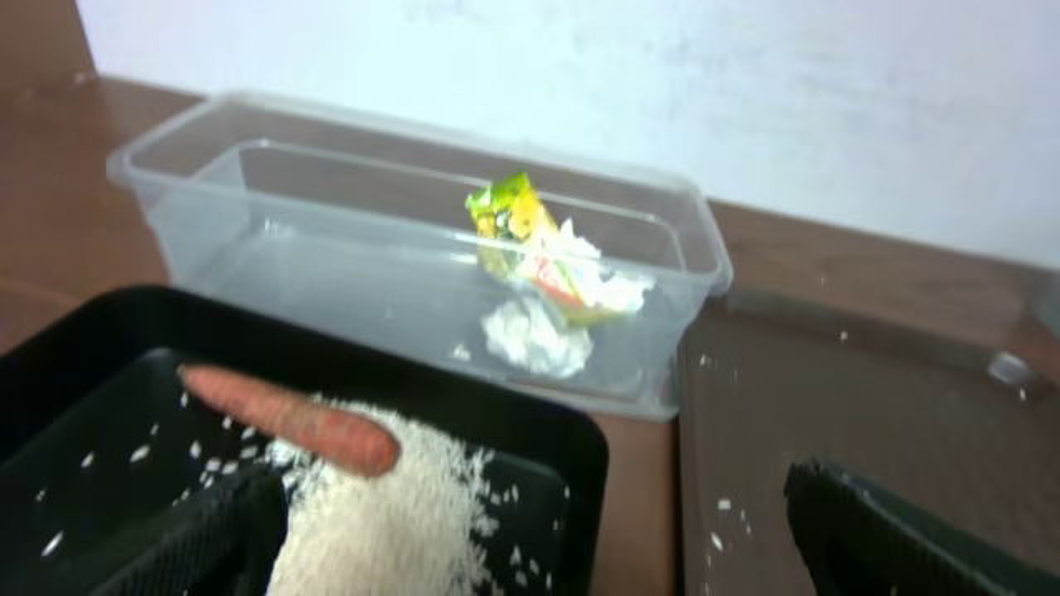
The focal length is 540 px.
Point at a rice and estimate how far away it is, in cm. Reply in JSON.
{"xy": [385, 530], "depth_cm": 24.1}
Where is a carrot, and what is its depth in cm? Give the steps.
Location: (325, 429)
Endpoints: (278, 435), (297, 393)
Size in pixels = sqrt((297 - 278)^2 + (435 - 393)^2) = 46 px
Actual size: about 2.1 cm
Depth = focal length * actual size / size in pixels = 540 * 2.1 / 46 = 24.7 cm
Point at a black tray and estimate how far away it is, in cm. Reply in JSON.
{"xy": [90, 374], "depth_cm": 26.9}
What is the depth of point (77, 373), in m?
0.26
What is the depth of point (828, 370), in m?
0.39
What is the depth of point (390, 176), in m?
0.38
